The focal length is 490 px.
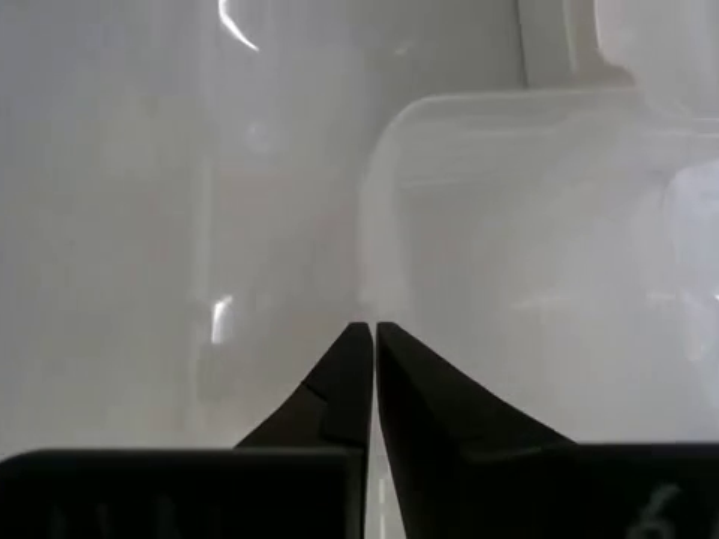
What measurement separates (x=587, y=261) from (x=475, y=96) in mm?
132

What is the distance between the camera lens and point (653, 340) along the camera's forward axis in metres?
0.328

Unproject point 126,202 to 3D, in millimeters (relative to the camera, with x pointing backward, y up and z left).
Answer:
(-286, 40, 139)

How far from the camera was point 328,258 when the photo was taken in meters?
0.301

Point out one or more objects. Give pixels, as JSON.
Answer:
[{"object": "clear basket", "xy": [565, 210]}]

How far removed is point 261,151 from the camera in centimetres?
30.3

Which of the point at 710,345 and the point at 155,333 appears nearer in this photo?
the point at 155,333

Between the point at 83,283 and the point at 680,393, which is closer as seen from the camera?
the point at 83,283

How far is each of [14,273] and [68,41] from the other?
14.6 cm

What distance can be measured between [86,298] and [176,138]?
0.359 feet

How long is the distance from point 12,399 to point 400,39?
1.057 feet

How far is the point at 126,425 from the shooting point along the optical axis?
0.886 ft

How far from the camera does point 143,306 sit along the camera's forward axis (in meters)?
0.280

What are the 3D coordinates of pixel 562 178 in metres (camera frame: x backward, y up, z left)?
(-0.332, 0.060, -0.135)

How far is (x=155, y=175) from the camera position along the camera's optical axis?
0.290 metres

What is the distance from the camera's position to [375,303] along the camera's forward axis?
302mm

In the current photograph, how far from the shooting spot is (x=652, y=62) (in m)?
0.353
